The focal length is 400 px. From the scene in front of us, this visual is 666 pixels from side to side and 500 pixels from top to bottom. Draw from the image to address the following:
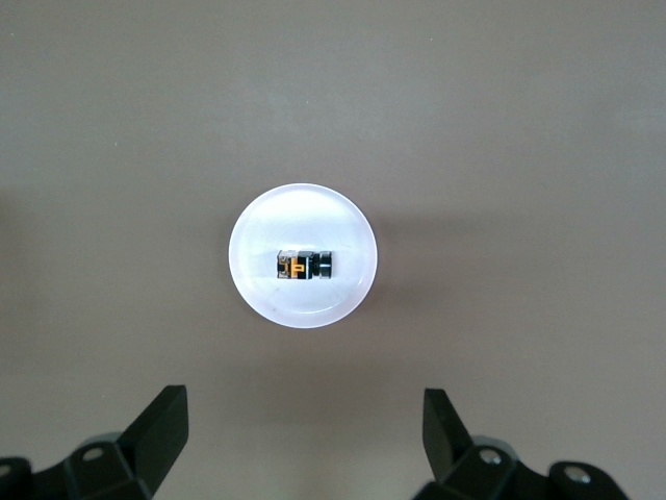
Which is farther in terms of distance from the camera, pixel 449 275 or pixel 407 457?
pixel 407 457

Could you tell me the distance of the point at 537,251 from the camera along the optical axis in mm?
519

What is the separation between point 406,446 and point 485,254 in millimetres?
295

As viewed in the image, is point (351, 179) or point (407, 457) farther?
point (407, 457)

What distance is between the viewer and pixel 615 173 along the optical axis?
19.62 inches

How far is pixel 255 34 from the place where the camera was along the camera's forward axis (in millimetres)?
468

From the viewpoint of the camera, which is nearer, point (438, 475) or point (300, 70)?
point (438, 475)

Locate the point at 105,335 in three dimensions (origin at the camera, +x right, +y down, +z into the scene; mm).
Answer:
(-313, 115, 543)

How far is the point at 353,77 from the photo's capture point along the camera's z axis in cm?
47.7

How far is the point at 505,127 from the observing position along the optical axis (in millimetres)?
488

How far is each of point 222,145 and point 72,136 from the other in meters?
0.19

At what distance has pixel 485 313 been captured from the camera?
21.06 inches

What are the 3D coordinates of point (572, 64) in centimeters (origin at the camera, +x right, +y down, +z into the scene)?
(28.2, -22.2, 47.3)

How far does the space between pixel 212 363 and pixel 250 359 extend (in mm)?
52

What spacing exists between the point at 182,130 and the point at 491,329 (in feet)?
1.55

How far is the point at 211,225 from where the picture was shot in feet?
1.68

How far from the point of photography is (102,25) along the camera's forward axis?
1.530 ft

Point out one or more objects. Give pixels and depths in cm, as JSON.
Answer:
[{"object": "orange switch", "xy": [303, 266], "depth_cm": 48.7}, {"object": "pale pink plate", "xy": [259, 297], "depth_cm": 52.6}]
